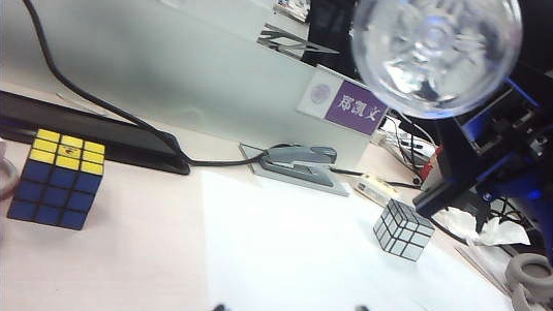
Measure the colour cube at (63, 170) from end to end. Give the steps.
True span ≈ 7.9 cm
Edges: (44, 224), (75, 137)
Span in pixels = √((75 - 44)² + (224 - 137)²) = 92 px
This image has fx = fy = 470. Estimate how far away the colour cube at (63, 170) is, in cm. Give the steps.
Distance from the camera = focal length × true span / span in pixels = 470 × 7.9 / 92 = 40.4 cm
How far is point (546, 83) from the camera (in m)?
0.304
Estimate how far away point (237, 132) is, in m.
0.773
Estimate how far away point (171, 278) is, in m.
0.415
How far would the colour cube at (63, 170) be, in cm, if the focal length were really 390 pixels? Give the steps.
Distance from the camera = focal length × true span / span in pixels = 390 × 7.9 / 92 = 33.5 cm
